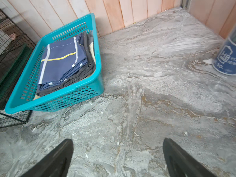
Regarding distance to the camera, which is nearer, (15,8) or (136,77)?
(136,77)

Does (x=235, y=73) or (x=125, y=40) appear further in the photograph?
(x=125, y=40)

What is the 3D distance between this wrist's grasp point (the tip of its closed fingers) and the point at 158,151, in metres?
0.146

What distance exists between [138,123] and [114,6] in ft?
1.541

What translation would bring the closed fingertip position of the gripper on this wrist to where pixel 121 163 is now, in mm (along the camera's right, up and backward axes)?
(5, -98, -114)

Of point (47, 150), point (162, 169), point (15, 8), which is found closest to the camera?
point (162, 169)

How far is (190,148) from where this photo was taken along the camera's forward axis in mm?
182

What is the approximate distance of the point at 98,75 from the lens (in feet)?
0.716

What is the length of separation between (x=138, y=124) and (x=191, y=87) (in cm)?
15.5

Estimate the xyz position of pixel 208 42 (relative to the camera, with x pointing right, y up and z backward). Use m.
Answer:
(0.273, 0.128, -0.287)

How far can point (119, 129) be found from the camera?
247 mm

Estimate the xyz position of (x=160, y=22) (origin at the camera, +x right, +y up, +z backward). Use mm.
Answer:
(182, 263, -414)

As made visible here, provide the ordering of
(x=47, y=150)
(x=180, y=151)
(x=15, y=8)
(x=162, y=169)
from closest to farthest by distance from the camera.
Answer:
1. (x=180, y=151)
2. (x=162, y=169)
3. (x=47, y=150)
4. (x=15, y=8)

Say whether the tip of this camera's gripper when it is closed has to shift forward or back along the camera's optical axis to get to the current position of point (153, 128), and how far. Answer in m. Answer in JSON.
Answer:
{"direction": "forward", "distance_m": 0.127}

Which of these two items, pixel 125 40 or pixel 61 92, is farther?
pixel 125 40

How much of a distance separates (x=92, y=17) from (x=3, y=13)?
0.326 metres

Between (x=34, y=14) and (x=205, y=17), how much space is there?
68.5cm

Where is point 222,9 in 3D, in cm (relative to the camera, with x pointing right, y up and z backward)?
(32.6, 22.9, -29.6)

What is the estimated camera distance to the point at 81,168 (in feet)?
0.759

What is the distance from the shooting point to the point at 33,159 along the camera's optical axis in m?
0.285

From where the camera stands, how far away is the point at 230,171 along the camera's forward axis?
0.153 metres

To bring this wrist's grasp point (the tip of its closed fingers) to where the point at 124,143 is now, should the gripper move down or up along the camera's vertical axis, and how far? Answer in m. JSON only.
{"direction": "down", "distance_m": 0.067}

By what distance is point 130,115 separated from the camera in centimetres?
25.6

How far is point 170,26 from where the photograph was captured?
38.1 cm

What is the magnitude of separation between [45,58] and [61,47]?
65 mm

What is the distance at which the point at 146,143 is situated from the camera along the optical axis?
213 mm

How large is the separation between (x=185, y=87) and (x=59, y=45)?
43.0 cm
